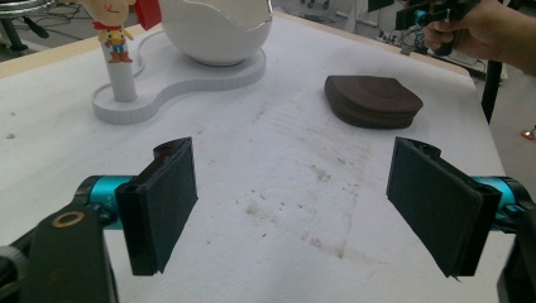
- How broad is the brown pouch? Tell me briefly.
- The brown pouch is roughly 4.3 inches across.
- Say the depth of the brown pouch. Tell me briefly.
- The z-distance from the camera to the brown pouch is 11.9 inches.
